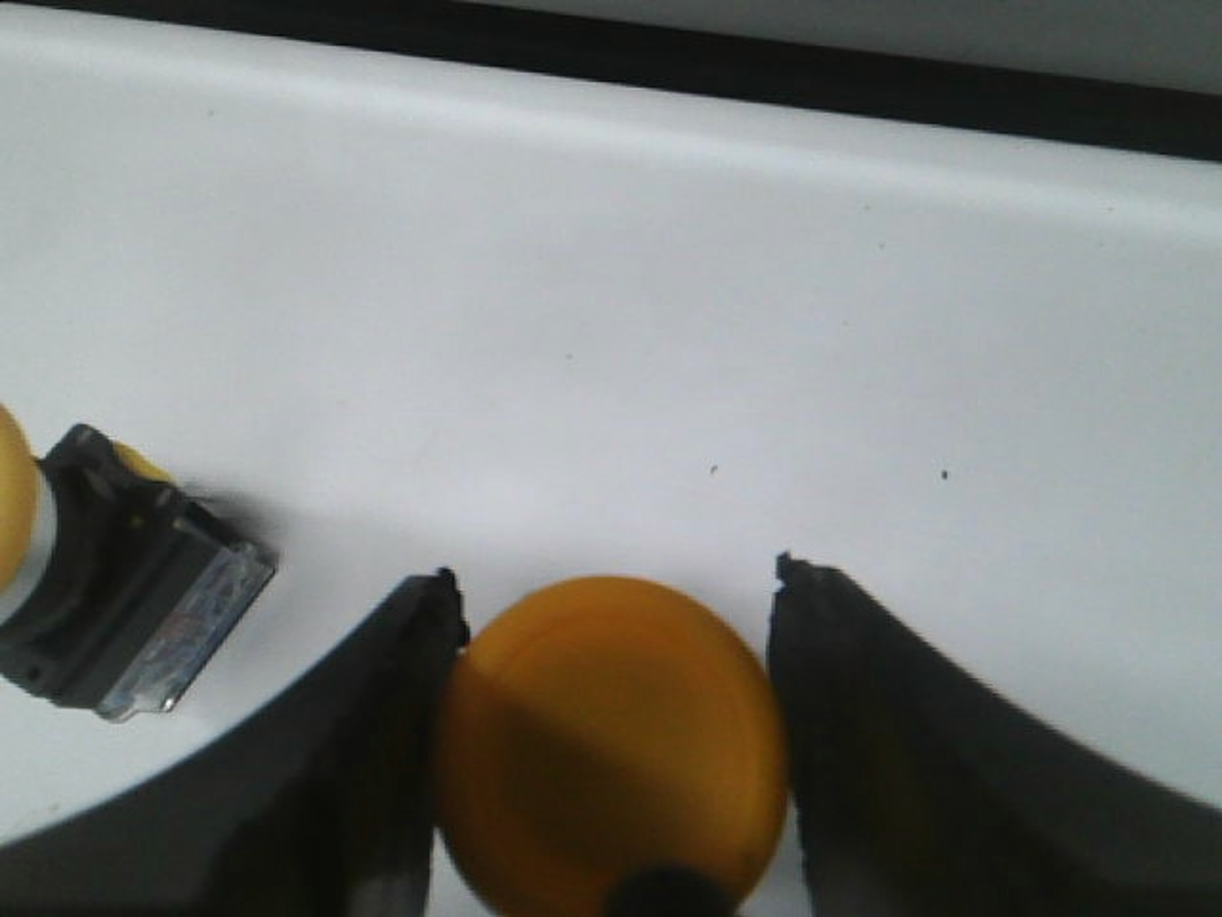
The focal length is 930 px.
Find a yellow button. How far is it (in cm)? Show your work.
Location: (613, 740)
Edge pixels: (437, 758), (782, 733)
Size in the image = sqrt((782 - 437)^2 + (758 - 733)^2) = 346 px
Physical size: about 3.7 cm
Depth = focal length * physical size / size in the image = 930 * 3.7 / 346 = 9.9 cm
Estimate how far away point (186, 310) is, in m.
0.205
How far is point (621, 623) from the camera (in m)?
0.104
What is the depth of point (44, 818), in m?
0.174
